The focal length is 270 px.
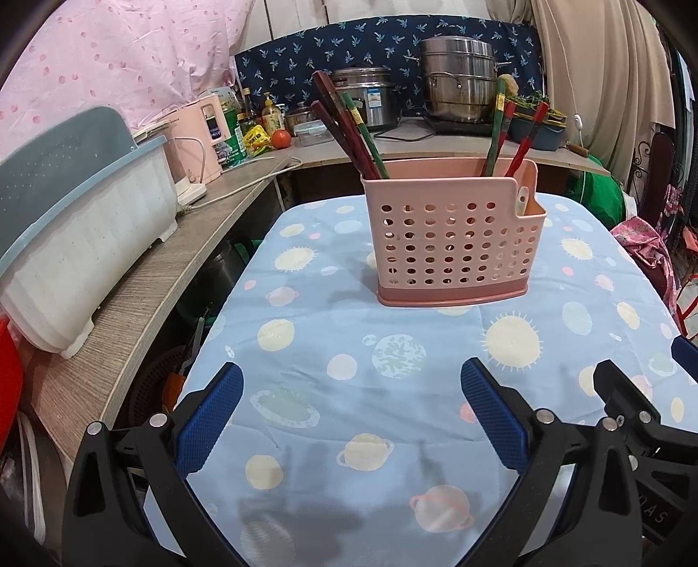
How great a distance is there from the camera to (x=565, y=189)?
2.326 feet

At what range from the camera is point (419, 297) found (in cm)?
28.9

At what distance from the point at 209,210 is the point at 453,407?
1.691 ft

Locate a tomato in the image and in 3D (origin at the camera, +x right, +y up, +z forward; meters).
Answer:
[281, 138], at (-0.249, 0.527, 0.860)

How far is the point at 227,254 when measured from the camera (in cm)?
60.0

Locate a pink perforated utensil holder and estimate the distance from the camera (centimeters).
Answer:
(449, 244), 23.8 centimeters

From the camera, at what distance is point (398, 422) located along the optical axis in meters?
0.202

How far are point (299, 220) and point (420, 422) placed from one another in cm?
41.7

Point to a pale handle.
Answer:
[522, 201]

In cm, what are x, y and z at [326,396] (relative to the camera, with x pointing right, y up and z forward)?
(-2.1, -10.4, 23.2)

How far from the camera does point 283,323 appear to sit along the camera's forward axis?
307 mm

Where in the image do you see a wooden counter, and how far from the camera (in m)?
(144, 300), 0.279 m

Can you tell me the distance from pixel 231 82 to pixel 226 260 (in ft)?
3.401

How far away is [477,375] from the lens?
0.293ft

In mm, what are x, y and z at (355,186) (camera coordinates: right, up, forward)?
(18, 316, 844)

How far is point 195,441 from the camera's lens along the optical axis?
61 mm

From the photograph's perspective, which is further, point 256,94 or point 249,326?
point 256,94

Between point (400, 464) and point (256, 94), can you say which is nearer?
point (400, 464)

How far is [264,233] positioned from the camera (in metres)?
0.820

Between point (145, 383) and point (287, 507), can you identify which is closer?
point (287, 507)

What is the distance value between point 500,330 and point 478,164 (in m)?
0.176

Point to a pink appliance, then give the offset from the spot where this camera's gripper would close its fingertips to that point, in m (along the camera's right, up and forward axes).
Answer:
[204,130], offset (-0.400, 0.455, 0.444)
